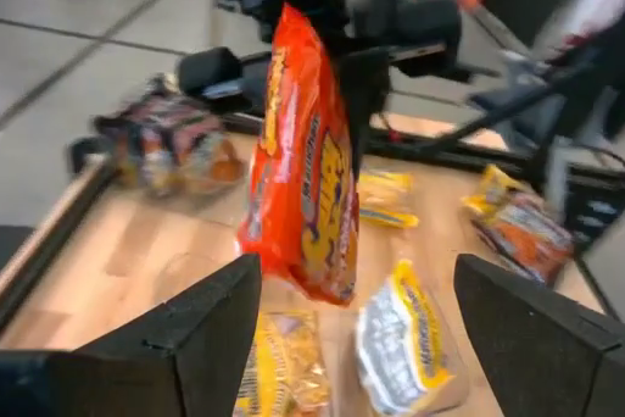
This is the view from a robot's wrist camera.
The red Maruchan packet at <300, 226> lies roughly 5.3 centimetres from the fingertips.
